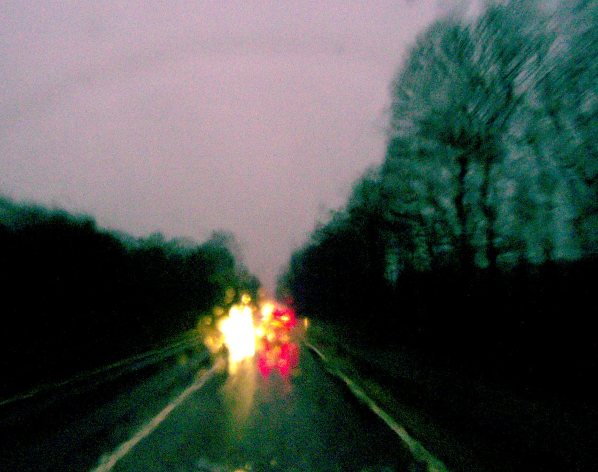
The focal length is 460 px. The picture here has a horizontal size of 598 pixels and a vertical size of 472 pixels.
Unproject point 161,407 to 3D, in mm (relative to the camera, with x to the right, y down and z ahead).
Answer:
(-2158, 2642, 6691)

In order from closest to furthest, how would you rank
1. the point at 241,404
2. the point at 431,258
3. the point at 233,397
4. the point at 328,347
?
the point at 241,404 < the point at 233,397 < the point at 328,347 < the point at 431,258

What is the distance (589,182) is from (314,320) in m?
23.3

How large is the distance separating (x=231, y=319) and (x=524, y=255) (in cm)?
3154

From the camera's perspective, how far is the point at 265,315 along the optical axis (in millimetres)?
24659

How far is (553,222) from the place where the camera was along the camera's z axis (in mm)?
20551

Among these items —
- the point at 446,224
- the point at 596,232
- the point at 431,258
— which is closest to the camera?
the point at 596,232

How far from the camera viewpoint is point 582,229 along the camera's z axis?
14624mm

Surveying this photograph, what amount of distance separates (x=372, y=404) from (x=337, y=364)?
18.1ft

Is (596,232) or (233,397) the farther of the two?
(596,232)

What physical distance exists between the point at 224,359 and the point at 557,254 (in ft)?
49.7

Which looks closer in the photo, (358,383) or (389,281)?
(358,383)

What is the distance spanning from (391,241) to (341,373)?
1734cm

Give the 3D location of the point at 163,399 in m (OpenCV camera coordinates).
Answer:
(-2.22, 2.63, 6.99)

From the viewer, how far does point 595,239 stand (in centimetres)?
1455

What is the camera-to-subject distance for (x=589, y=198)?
45.1ft

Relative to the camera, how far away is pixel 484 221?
79.4 feet

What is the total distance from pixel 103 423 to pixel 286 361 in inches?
744

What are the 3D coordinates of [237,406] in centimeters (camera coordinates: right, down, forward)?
(-99, 269, 691)

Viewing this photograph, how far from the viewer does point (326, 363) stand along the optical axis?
44.4ft

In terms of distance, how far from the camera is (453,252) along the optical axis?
79.4 ft

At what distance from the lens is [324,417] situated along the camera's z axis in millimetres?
6059

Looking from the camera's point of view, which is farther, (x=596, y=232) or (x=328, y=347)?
(x=328, y=347)
